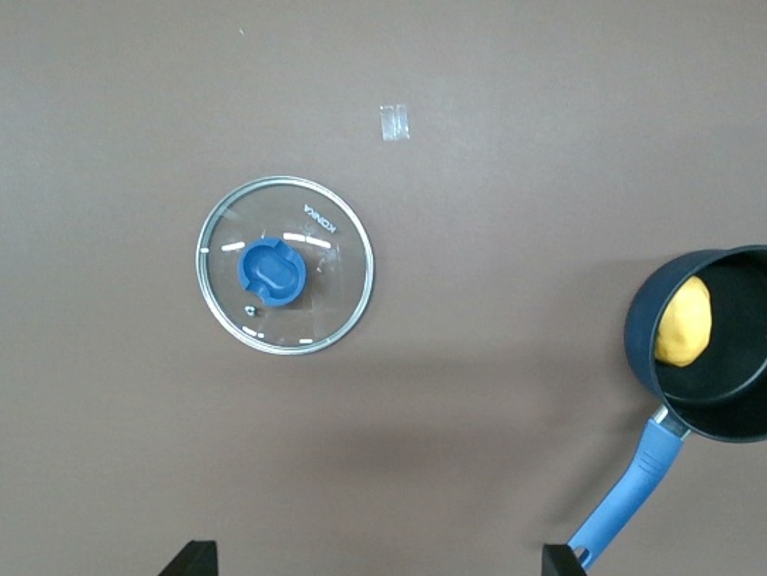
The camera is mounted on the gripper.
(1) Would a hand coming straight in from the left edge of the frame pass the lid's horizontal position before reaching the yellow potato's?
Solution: Yes.
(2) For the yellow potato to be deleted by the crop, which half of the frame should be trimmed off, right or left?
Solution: Right.
